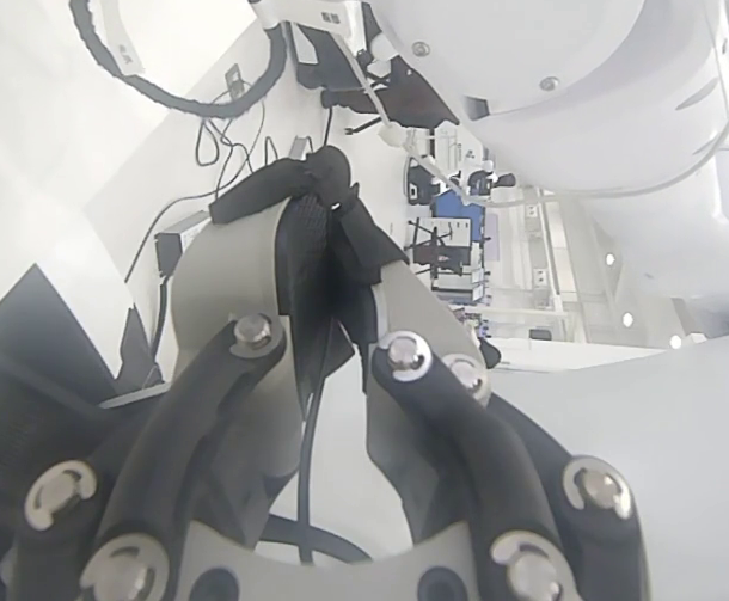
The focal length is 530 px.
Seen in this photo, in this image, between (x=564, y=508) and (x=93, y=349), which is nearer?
(x=564, y=508)

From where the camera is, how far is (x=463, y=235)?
17.421ft

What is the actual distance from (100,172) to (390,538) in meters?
0.34

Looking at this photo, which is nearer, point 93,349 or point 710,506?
point 710,506

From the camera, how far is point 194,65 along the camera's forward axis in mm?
428

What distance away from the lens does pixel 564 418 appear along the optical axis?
0.46m

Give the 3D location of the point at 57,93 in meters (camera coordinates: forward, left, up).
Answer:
(0.291, 0.182, 0.124)

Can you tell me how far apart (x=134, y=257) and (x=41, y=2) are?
1201 mm

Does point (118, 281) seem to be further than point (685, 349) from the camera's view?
Yes

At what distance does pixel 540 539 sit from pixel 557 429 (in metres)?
0.41

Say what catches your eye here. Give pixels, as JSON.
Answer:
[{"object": "thin black zip tie strand", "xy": [313, 403]}]

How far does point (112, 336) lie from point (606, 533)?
851 millimetres

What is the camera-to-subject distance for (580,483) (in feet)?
0.26

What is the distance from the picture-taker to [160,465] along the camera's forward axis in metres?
0.08

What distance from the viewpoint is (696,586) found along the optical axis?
390mm

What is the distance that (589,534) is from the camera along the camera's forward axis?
0.08 m

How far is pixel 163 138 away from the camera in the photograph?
4.689 ft

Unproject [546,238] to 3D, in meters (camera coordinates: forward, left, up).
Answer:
(5.672, -1.917, 0.722)
